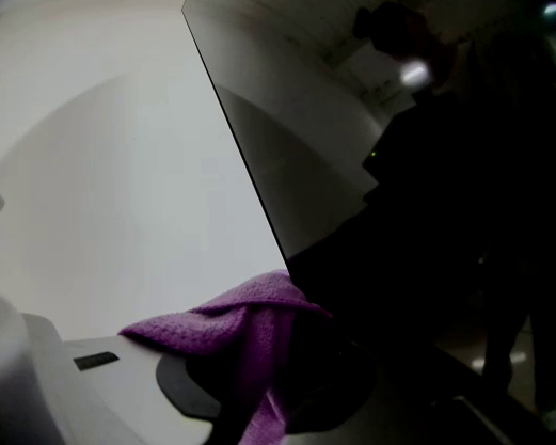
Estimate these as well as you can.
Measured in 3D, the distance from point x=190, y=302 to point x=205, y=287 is 0.027 meters.
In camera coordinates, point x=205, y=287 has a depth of 0.190 meters.
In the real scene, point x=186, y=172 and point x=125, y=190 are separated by 0.092 meters, point to point.
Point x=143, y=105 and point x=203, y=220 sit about 0.250 meters from each other.
